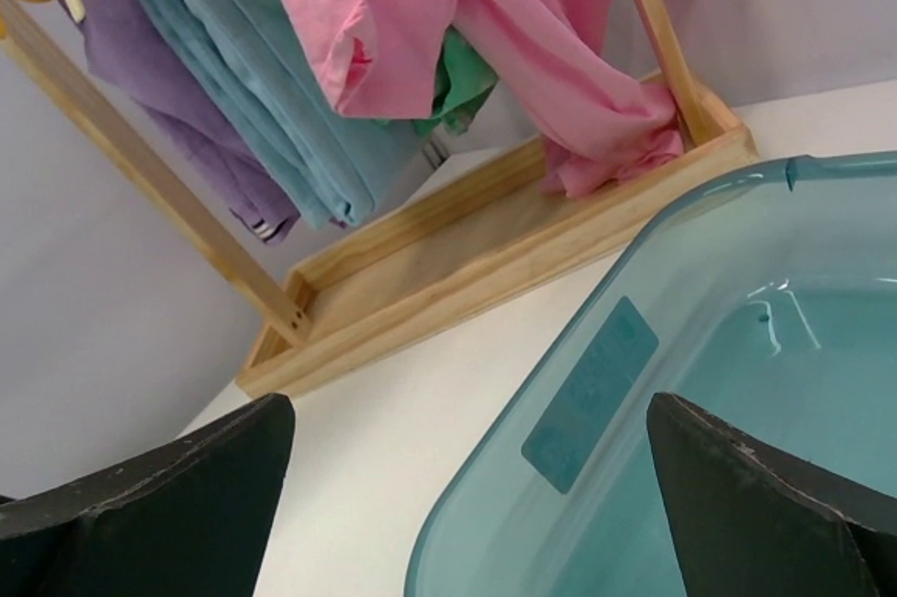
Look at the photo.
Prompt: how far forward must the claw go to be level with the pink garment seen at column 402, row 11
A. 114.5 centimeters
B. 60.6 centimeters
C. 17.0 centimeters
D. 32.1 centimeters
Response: D

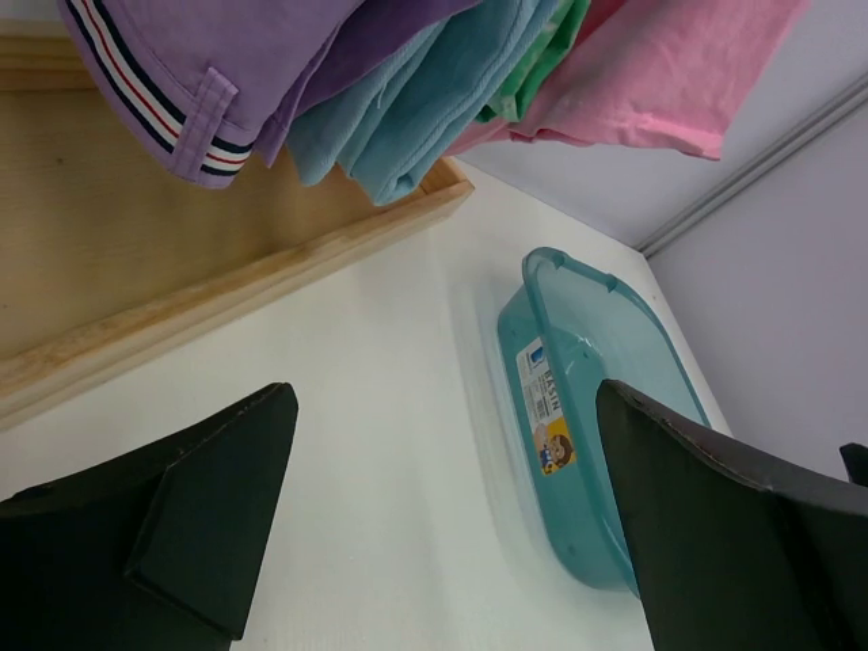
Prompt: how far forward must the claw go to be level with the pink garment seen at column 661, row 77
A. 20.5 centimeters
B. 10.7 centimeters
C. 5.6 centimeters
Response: A

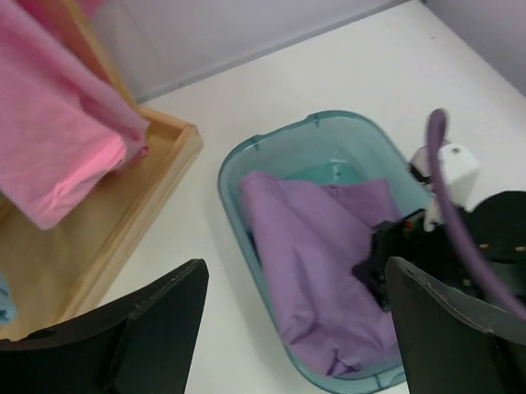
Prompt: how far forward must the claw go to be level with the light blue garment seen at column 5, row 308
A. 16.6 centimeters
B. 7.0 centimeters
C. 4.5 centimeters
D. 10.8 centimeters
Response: B

